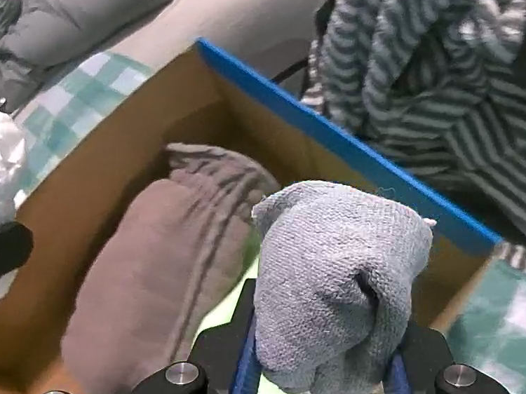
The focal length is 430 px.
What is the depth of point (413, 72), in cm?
46.1
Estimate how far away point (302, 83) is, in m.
0.515
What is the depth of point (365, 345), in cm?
9.0
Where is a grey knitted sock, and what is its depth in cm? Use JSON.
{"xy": [344, 252], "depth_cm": 8.7}
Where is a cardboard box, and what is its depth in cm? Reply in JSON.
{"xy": [204, 97], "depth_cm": 30.4}
